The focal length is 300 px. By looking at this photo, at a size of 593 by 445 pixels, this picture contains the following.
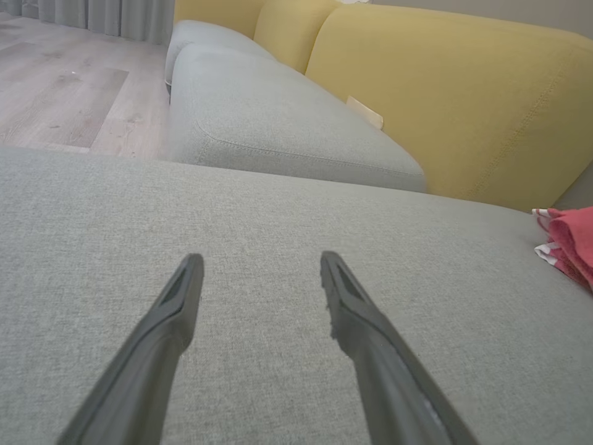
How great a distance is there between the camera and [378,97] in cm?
100.5

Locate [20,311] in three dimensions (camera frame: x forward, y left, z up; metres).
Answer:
(0.130, 0.138, -0.044)

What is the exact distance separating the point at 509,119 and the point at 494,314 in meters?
0.557

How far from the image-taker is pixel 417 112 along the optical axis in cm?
85.5

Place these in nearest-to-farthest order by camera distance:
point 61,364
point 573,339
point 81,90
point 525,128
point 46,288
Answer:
point 61,364 → point 46,288 → point 573,339 → point 525,128 → point 81,90

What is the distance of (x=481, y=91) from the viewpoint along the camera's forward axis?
705 mm

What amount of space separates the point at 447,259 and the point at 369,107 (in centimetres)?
85.7

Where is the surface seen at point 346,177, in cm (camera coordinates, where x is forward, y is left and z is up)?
(62.8, -9.9, 9.1)

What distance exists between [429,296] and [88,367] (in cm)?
23.1

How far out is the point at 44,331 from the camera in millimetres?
127

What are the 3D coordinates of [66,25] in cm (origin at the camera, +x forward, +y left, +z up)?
(261.4, 217.5, 189.3)

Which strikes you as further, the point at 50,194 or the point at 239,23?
the point at 239,23

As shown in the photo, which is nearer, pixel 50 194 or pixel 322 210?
pixel 50 194

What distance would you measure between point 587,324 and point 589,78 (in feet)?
1.819

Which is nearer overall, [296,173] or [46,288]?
[46,288]

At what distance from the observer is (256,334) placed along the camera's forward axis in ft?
0.545

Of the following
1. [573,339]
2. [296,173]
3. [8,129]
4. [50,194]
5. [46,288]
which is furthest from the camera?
[8,129]

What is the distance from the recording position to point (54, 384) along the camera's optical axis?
112 millimetres

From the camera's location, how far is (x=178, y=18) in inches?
90.94

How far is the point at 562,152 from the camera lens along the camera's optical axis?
27.00 inches

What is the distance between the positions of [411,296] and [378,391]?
0.185 meters

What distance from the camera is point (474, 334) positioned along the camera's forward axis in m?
0.225

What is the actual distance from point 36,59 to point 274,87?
175.4cm
